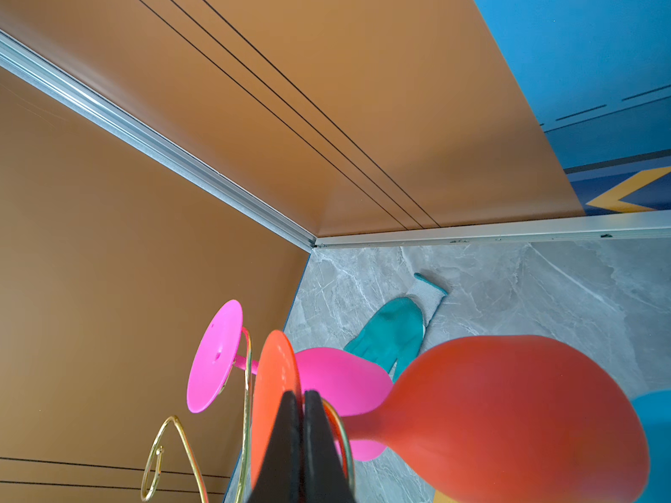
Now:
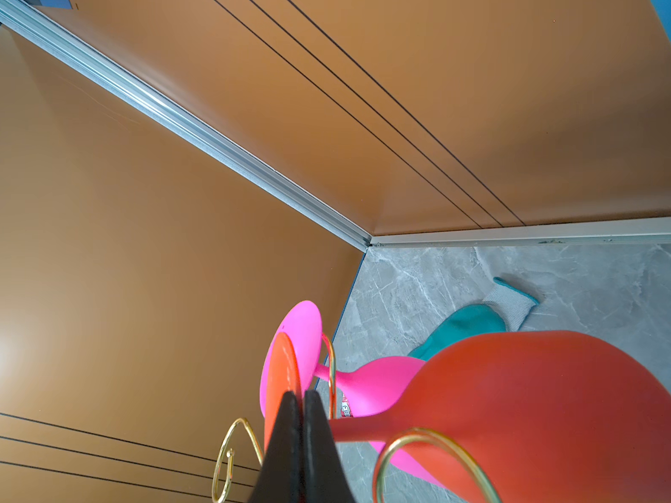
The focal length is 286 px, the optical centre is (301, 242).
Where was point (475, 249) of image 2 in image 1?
[401, 249]
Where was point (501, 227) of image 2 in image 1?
[421, 229]
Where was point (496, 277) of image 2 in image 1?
[416, 273]
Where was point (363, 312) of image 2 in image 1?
[307, 310]
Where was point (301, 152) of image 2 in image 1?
[244, 157]
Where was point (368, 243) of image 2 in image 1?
[313, 244]
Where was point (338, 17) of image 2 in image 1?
[267, 36]
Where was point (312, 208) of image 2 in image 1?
[257, 211]
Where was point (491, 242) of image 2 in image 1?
[414, 242]
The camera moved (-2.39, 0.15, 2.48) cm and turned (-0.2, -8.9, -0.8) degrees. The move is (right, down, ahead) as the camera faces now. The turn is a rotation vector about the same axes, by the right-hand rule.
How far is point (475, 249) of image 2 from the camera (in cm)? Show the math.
Same point in image 1: (401, 249)
Lens distortion: small
With the camera's turn undone = (401, 249) rotated by (0.2, 8.9, 0.8) degrees = (454, 250)
Disparity in x = 454 - 475 = -21 px
Pixels from centre = 454 - 301 = 153 px
Depth = (focal length · move right - pixels from centre · move ahead) / disparity = (286 · (-2.39) - 153 · 2.48) / (-21) = (-683.54 - 379.44) / (-21) = -1062.98 / (-21) = 50.6 cm
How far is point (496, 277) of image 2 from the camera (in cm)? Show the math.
Same point in image 1: (416, 273)
Lens distortion: small
With the camera's turn undone = (416, 273) rotated by (0.2, 8.9, 0.8) degrees = (471, 276)
Disparity in x = 471 - 496 = -25 px
Pixels from centre = 471 - 301 = 170 px
Depth = (focal length · move right - pixels from centre · move ahead) / disparity = (286 · (-2.39) - 170 · 2.48) / (-25) = (-683.54 - 421.6) / (-25) = -1105.14 / (-25) = 44.2 cm
